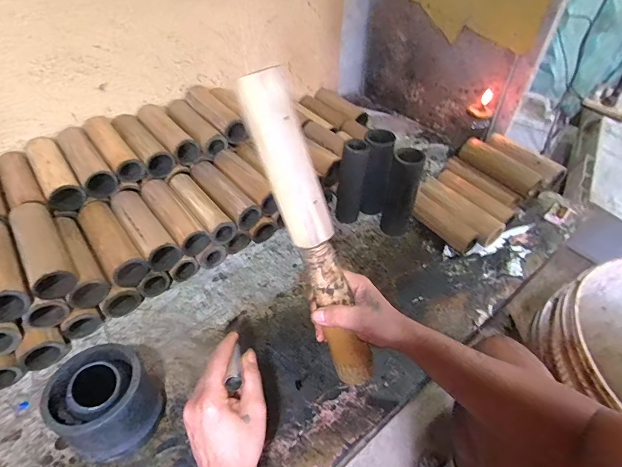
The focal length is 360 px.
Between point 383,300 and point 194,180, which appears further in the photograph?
point 194,180

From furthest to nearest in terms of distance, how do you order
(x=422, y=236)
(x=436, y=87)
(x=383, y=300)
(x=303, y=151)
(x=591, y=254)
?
(x=591, y=254)
(x=436, y=87)
(x=422, y=236)
(x=383, y=300)
(x=303, y=151)

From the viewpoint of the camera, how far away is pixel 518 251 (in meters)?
0.717

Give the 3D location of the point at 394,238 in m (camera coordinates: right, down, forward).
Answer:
(0.172, 0.011, 0.743)

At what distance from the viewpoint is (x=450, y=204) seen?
74.5 cm

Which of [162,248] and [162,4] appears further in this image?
[162,4]

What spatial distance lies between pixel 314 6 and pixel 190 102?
41.3 centimetres

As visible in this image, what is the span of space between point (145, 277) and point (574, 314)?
695 millimetres

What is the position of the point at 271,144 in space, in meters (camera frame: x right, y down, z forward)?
(-0.039, -0.086, 0.349)

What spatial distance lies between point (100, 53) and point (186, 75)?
0.172m

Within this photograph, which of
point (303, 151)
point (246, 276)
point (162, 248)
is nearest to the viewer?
point (303, 151)

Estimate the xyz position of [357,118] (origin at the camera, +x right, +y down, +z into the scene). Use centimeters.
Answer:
(12.8, -31.9, 100.3)

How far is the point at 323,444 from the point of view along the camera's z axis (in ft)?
1.507

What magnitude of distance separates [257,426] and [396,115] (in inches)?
37.79

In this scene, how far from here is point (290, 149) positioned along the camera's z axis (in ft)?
1.145

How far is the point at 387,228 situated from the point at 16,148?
2.403 feet

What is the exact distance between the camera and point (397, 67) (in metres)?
1.038

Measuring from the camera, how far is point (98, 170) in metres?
0.623

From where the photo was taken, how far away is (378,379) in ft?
1.720

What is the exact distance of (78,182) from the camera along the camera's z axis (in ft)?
2.051

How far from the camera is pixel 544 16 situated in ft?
2.412

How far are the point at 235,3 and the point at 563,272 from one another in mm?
1243

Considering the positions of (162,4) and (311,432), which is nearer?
(311,432)
